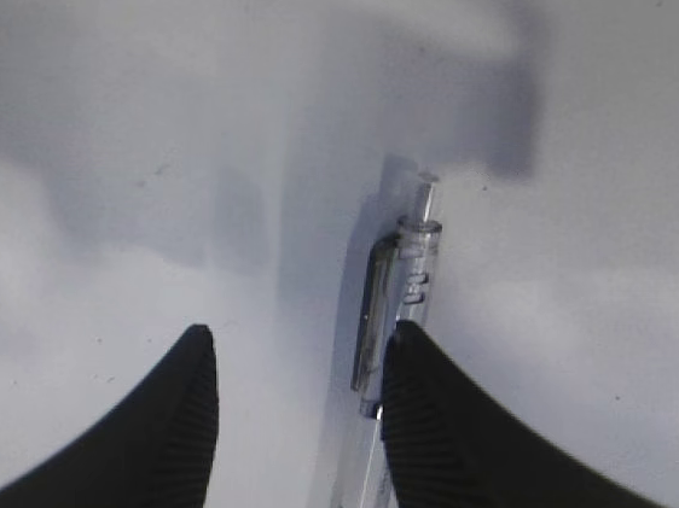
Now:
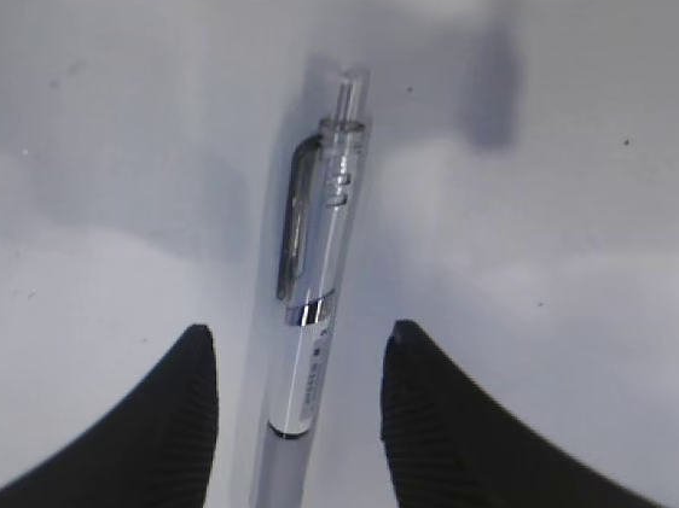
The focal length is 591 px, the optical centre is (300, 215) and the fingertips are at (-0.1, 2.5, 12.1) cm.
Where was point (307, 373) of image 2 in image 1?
[381, 465]
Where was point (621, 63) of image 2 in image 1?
out of view
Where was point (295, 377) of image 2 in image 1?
[369, 468]
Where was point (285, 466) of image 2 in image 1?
out of view
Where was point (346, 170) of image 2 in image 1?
[424, 270]
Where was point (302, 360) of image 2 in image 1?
[377, 452]
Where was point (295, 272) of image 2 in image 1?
[370, 365]
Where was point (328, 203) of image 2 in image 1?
[405, 301]
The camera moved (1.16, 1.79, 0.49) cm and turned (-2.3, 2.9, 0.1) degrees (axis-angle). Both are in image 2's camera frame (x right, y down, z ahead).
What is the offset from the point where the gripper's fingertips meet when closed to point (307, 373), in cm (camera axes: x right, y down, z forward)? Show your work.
In image 1: (381, 465)
Lens distortion: small
With the camera's turn undone = (381, 465) rotated by (2.3, -2.9, -0.1) degrees = (350, 436)
Parallax in y = 436 - 373 = 63 px
Pixels from centre = 436 - 215 = 221 px
Depth = (focal length * move down - pixels from centre * move ahead) / parallax = (591 * 1.79 - 221 * 0.49) / 63 = (1057.89 - 108.29) / 63 = 949.6 / 63 = 15.1 cm
Right of the camera = (x - centre x) * depth / focal length = (307 - 300) * 15.1 / 591 = 0.2 cm
Down from the camera = (y - centre y) * depth / focal length = (373 - 215) * 15.1 / 591 = 4.0 cm
Offset = (right, down, depth) - fingertips = (0.2, 4.0, 15.1) - (-0.1, 2.5, 12.1) = (0.3, 1.5, 3.0) cm
Would closing now pinch that exact spot? no
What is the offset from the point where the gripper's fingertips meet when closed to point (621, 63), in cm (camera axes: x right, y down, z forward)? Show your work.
In image 1: out of view, so can't triangulate
Estimated depth ~ 13.6 cm
Right of the camera = (x - centre x) * depth / focal length = (621 - 300) * 13.6 / 591 = 7.4 cm
Down from the camera = (y - centre y) * depth / focal length = (63 - 215) * 13.6 / 591 = -3.5 cm
Offset = (right, down, depth) - fingertips = (7.4, -3.5, 13.6) - (-0.1, 2.5, 12.1) = (7.5, -6.0, 1.5) cm
Would closing now pinch that exact spot? no
